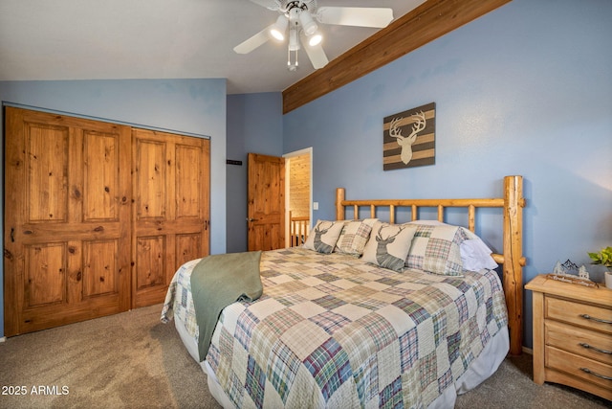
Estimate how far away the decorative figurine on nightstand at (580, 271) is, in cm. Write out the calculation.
Edge pixels: (546, 276), (598, 286)
True size ~ 36.2 cm
Size in pixels = sqrt((598 - 546)**2 + (286 - 276)**2) = 53 px
Focal length ~ 250 px
Depth = focal length * true size / size in pixels = 250 * 36.2 / 53 = 170.8 cm
